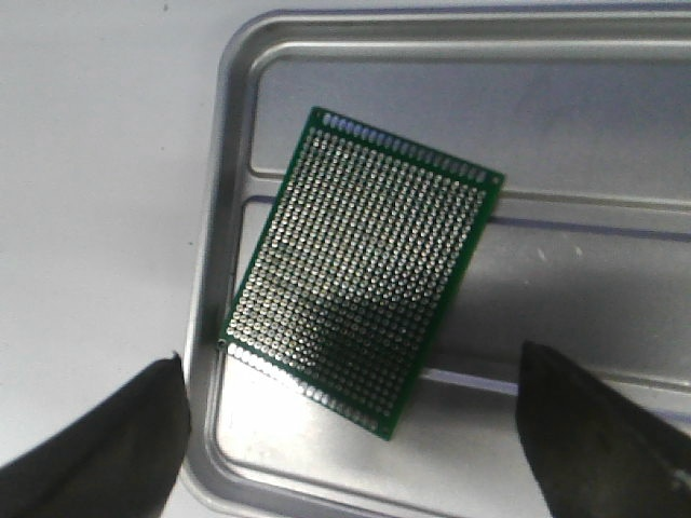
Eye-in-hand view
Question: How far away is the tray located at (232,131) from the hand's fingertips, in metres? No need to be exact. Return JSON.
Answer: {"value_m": 0.09}

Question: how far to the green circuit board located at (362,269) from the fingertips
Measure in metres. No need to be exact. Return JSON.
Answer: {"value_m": 0.05}

